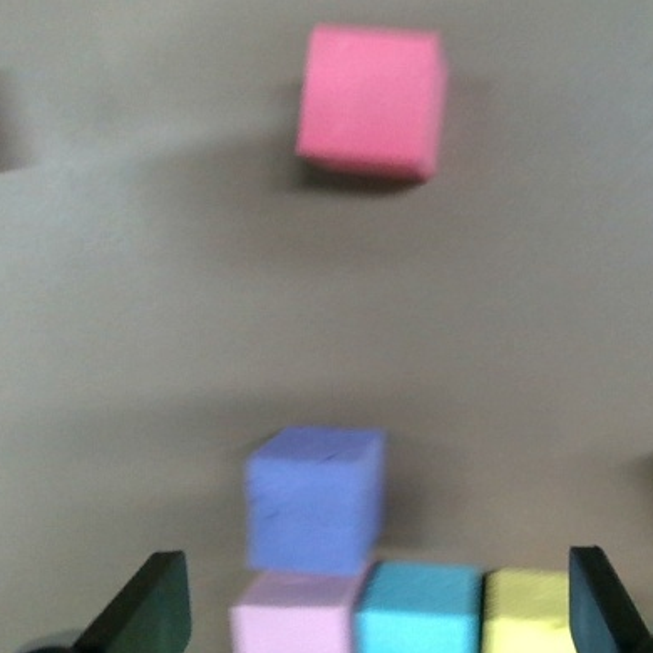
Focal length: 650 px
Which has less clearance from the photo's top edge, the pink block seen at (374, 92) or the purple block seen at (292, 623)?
the pink block

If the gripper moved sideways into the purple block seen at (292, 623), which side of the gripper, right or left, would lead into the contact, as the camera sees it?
left

